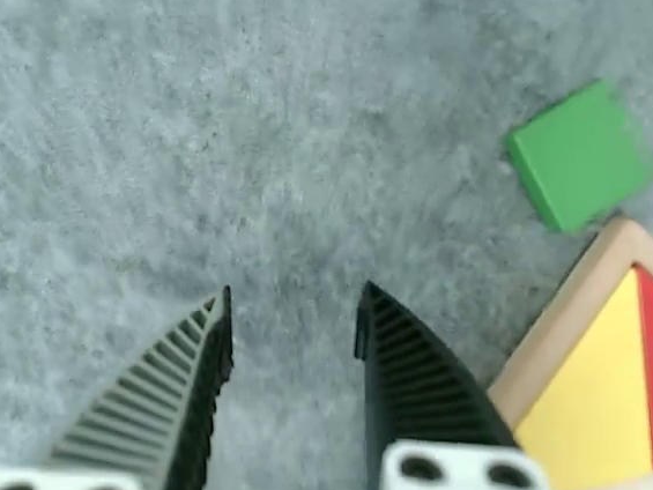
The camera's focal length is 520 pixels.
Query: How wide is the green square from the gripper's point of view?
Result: 3.9 cm.
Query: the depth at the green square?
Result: 15.2 cm.
